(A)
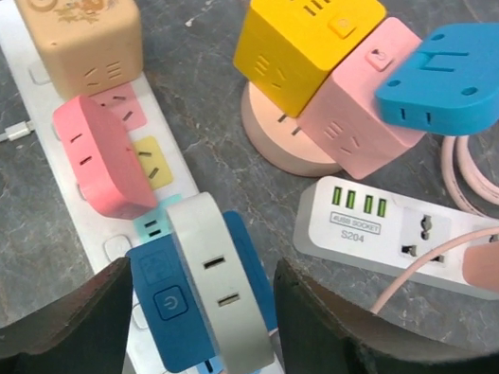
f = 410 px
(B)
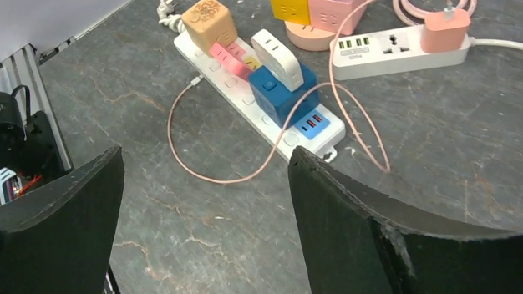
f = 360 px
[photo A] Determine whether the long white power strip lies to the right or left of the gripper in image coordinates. Right.
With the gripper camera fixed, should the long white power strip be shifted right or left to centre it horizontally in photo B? Left.
